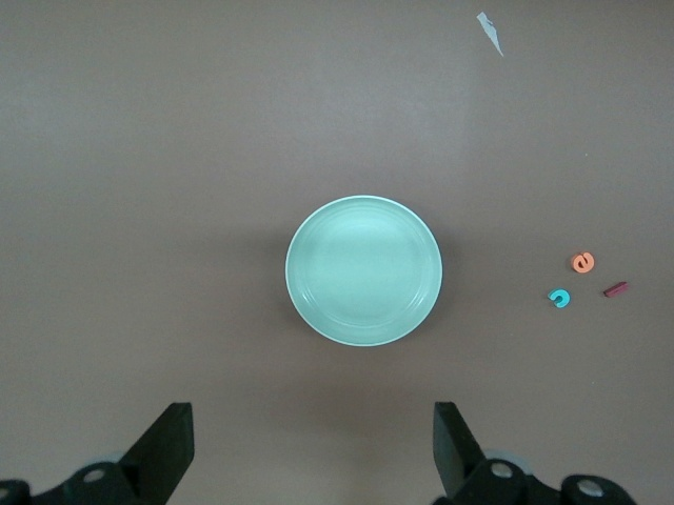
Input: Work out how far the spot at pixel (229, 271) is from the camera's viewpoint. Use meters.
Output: Around 0.554 meters
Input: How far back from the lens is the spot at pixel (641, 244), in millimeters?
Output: Around 510 millimeters
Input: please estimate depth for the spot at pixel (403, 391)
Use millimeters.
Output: Around 575 millimeters
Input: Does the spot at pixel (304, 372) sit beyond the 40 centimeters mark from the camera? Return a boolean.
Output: True
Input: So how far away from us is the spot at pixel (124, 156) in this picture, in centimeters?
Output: Around 52.9 centimeters
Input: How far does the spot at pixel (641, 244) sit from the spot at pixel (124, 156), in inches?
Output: Around 26.5 inches
